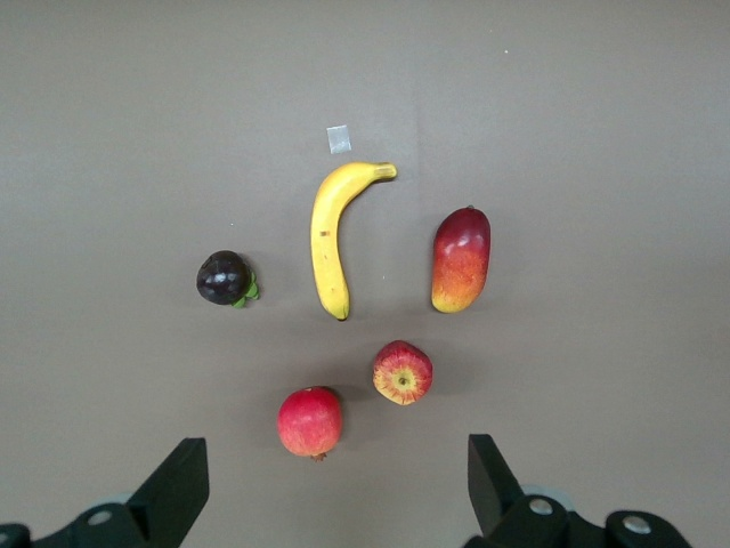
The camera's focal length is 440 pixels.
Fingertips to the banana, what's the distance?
About 14.6 inches
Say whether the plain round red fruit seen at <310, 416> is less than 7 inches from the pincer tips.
No
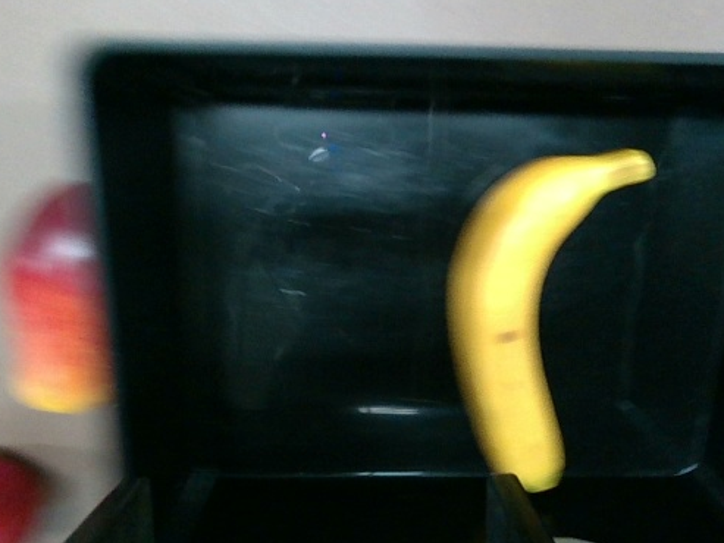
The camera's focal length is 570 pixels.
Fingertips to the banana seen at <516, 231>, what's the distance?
About 6.3 inches
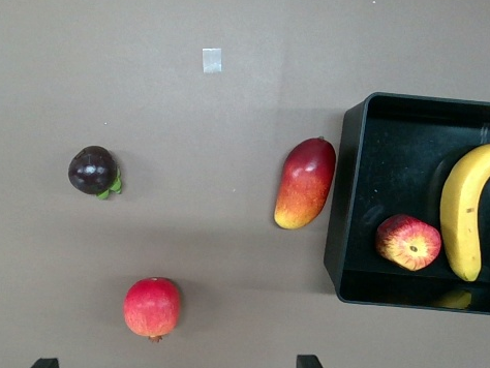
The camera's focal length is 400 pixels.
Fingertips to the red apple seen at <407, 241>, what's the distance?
About 16.7 inches
